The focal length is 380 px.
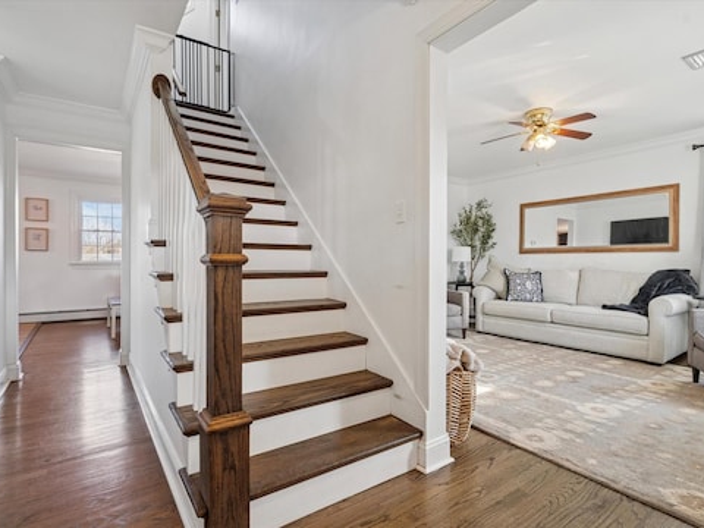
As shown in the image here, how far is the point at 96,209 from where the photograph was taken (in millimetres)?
6538

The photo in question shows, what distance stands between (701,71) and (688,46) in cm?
53

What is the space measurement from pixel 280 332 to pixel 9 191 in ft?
9.45

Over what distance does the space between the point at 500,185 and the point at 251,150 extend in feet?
14.0

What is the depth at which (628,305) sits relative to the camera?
419cm

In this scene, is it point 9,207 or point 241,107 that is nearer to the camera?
point 9,207

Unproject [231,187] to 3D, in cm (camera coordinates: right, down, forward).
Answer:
(-99, -63, 309)

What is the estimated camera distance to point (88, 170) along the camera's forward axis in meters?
5.79

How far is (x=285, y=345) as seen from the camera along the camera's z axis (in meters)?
1.96

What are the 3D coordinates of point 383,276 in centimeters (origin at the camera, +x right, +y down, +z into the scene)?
(18, 7, 206)

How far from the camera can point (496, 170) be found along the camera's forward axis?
6.11m

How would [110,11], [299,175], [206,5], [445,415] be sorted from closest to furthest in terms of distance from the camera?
[445,415] < [110,11] < [299,175] < [206,5]

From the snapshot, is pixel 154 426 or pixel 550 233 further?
pixel 550 233

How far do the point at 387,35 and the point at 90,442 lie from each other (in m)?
2.76

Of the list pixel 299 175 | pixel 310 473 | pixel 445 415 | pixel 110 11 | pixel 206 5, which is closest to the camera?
pixel 310 473

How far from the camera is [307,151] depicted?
2.87 metres

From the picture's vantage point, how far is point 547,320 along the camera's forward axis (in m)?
4.45

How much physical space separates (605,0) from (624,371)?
2976mm

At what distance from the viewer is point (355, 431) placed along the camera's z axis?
178 centimetres

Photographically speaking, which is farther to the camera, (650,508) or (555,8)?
(555,8)

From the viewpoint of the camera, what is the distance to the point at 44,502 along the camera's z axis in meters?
1.57

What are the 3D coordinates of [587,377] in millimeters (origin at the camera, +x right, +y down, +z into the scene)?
(2027, 978, 3204)

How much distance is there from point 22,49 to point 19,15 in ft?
1.37
